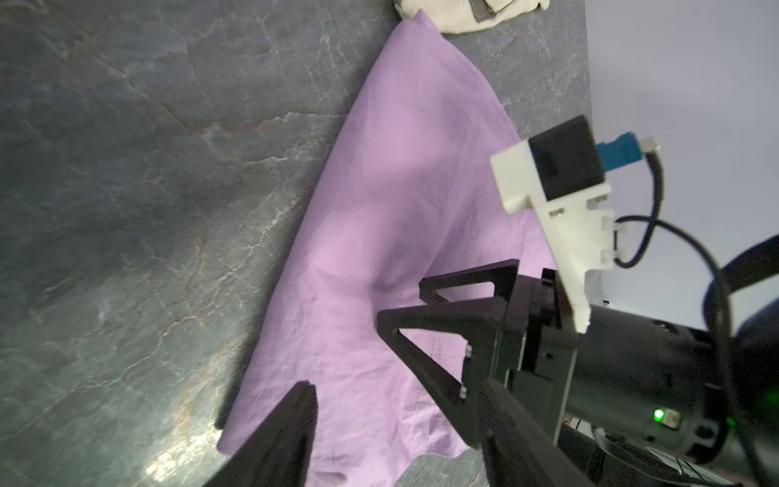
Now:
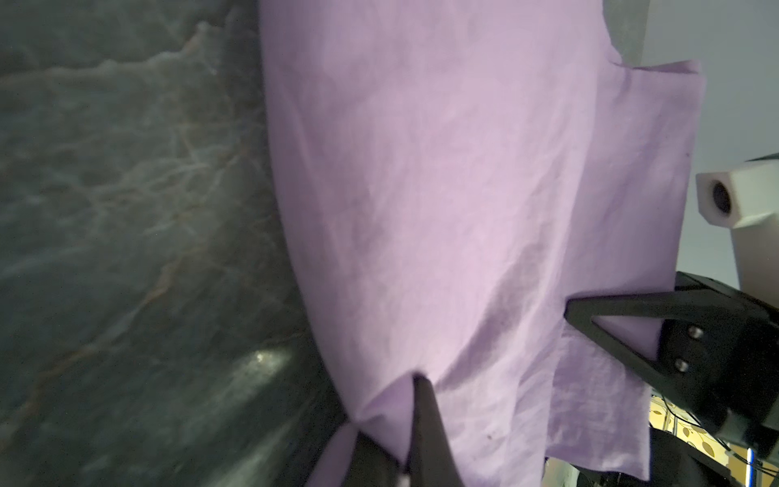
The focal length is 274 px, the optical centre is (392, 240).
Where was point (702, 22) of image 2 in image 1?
[629, 126]
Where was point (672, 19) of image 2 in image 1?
[609, 124]
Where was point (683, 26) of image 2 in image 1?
[618, 128]
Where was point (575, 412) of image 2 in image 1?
hidden
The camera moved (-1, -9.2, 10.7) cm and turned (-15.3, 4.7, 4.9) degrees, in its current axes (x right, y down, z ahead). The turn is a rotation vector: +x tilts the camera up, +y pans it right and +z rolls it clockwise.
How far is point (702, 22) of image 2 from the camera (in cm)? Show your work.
Same point in image 1: (629, 126)
Lens distortion: small, but non-square pixels can throw off triangulation
Depth ≈ 29.2 cm
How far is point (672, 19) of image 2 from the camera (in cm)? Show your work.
Same point in image 1: (609, 124)
Lens distortion: small, but non-square pixels can throw off triangulation
Depth ≈ 30.3 cm
